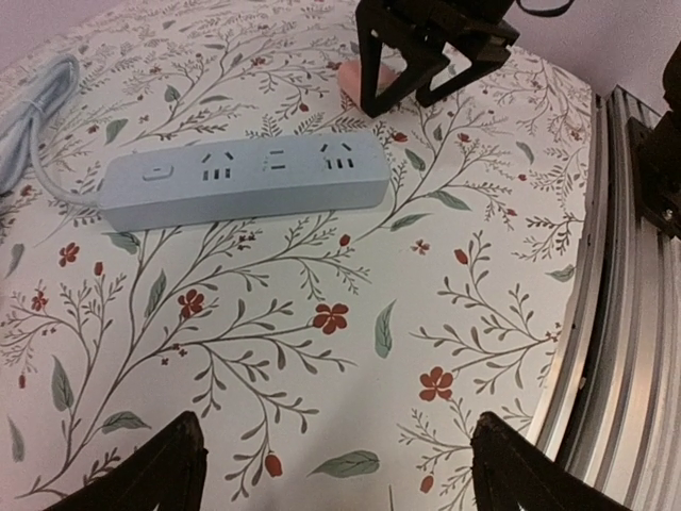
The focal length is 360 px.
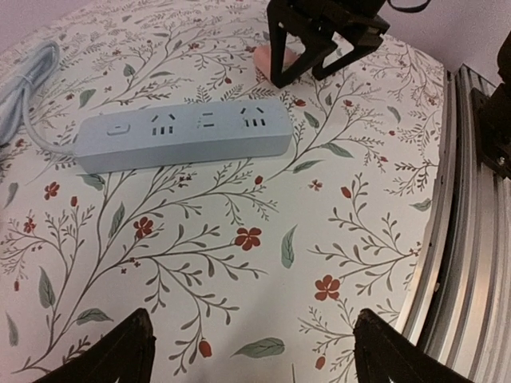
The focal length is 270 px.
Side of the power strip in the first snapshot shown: left.
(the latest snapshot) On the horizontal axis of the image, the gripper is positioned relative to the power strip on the right.
